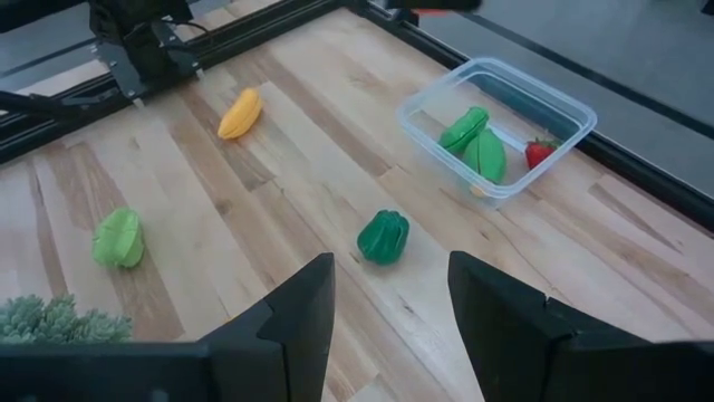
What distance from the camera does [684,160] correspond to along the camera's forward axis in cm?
146.9

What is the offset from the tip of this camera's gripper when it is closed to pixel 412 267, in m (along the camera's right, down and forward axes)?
(0.045, 0.049, 0.272)

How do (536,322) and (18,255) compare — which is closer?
(536,322)

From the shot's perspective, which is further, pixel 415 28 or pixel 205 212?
pixel 415 28

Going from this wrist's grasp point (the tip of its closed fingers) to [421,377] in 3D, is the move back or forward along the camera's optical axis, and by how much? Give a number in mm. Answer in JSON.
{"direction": "forward", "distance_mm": 212}

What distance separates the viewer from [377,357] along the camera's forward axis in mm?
333

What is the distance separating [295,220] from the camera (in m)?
0.426

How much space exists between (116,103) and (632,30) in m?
2.534

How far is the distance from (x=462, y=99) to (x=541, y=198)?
0.187 m

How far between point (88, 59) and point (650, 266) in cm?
91.2

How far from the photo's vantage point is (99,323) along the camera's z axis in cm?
26.7

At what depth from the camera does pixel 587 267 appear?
0.367 metres

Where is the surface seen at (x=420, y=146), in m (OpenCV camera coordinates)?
(0.080, -0.074, 0.477)

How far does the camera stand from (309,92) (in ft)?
1.839

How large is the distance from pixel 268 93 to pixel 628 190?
50.3 centimetres

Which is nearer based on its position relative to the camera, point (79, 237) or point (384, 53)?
point (79, 237)

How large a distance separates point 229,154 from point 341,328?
287 mm

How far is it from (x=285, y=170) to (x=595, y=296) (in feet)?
1.223

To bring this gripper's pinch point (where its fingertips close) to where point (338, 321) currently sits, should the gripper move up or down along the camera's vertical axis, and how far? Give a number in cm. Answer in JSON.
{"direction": "down", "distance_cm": 9.7}

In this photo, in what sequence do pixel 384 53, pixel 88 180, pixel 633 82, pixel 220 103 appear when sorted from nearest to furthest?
pixel 88 180
pixel 220 103
pixel 384 53
pixel 633 82

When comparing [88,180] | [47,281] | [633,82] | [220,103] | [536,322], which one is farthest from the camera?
[633,82]

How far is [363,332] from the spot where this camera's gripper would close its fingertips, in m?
0.260

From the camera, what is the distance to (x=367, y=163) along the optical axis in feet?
1.535

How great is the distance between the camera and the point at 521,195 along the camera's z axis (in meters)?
0.422

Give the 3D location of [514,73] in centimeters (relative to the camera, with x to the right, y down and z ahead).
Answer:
(19.2, -16.1, 44.5)

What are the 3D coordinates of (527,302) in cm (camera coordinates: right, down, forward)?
(3.3, 2.0, 7.2)

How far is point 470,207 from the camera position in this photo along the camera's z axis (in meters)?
0.419
